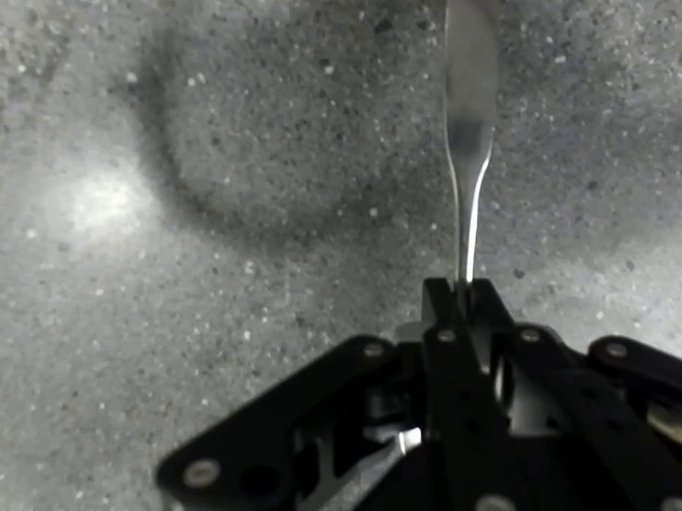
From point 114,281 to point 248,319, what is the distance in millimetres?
48

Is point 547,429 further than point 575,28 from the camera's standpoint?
No

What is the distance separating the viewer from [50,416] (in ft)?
0.68

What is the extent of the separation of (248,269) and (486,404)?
109 mm

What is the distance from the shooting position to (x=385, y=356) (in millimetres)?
118

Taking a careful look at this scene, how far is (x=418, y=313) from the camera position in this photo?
19.0 cm

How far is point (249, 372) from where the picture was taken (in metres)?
0.20

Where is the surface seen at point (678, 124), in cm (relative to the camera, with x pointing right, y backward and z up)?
(11.0, -16.5, 4.3)

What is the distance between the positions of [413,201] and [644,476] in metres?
0.11

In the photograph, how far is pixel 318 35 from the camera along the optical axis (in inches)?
6.05

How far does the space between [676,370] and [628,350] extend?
0.01 metres

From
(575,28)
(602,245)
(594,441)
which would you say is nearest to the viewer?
(594,441)

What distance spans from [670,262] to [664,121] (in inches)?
2.06

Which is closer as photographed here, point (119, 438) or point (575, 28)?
point (575, 28)

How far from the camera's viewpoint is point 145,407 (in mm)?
207

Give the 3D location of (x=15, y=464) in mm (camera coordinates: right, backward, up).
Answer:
(-132, -218, -85)

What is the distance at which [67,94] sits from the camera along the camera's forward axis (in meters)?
0.16

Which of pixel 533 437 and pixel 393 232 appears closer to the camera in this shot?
pixel 533 437

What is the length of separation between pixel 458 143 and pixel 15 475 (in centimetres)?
22.0

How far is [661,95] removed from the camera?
0.531ft

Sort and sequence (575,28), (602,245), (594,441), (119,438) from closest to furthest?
(594,441)
(575,28)
(602,245)
(119,438)

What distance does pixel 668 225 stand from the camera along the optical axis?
0.18 metres

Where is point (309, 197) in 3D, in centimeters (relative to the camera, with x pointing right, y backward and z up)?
(-1.0, -17.3, 1.9)
